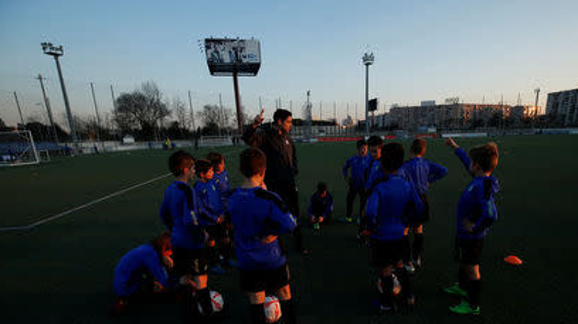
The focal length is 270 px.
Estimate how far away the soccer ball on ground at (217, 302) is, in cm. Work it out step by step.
Opposite edges: (214, 290), (218, 312)
Physical size: about 25.4 cm
Size in pixels = sqrt((218 - 214)^2 + (312 - 290)^2) = 22 px
Distance from the camera = focal length * physical size / size in pixels = 270 * 25.4 / 22 = 311.7 cm
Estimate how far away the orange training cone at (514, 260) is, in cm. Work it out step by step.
Opposite edges: (504, 259), (523, 261)
Physical size: about 29.7 cm
Size in pixels = sqrt((523 - 504)^2 + (261 - 259)^2) = 19 px
Distance from the camera = focal length * physical size / size in pixels = 270 * 29.7 / 19 = 422.1 cm
